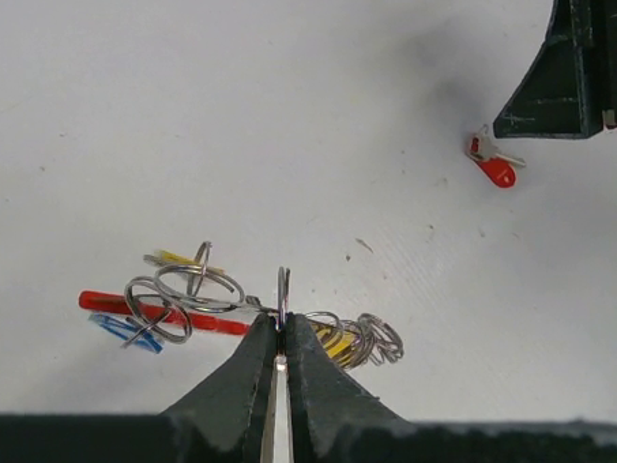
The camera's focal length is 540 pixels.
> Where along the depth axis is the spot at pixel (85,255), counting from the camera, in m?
0.328 metres
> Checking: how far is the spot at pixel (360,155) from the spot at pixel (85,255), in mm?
208 millimetres
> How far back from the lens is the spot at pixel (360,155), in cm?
40.8 centimetres
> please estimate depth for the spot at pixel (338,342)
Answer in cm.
34.7 centimetres
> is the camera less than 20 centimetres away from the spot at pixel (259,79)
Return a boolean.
false
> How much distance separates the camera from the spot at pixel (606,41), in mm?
311 millimetres
